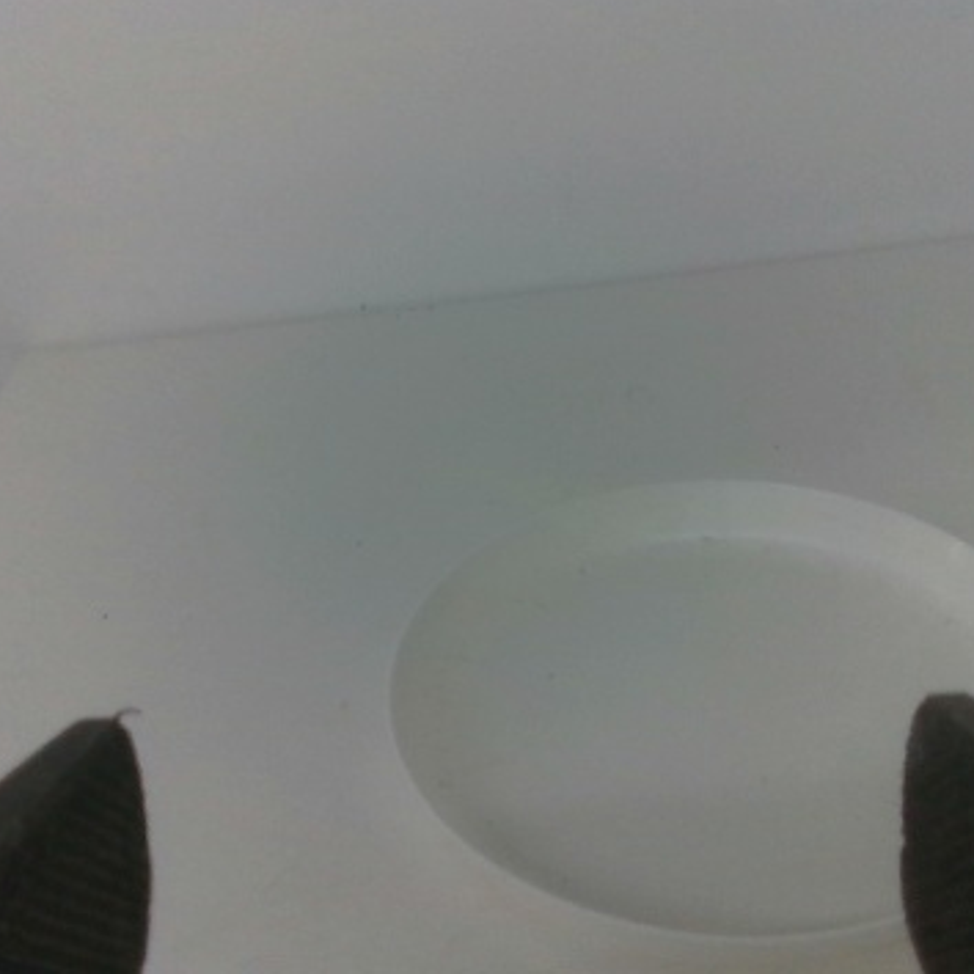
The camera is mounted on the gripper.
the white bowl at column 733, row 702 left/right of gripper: right
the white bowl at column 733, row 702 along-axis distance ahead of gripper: 19.9 cm
